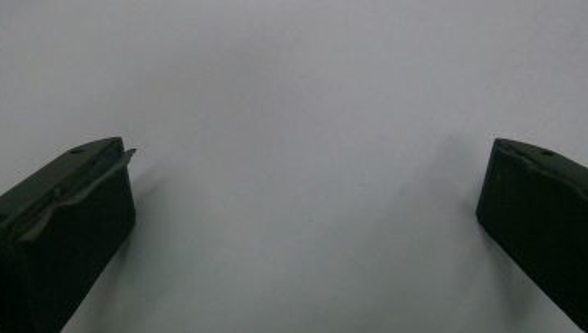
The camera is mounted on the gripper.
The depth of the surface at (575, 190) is 6.5 centimeters.
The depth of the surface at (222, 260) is 9.0 centimeters.
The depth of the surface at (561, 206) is 6.8 centimeters.
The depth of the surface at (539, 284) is 7.4 centimeters.
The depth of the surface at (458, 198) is 10.0 centimeters.
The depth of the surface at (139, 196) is 9.4 centimeters.
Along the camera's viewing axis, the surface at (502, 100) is 11.2 centimeters out.
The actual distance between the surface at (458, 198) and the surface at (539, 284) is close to 3.0 centimeters.
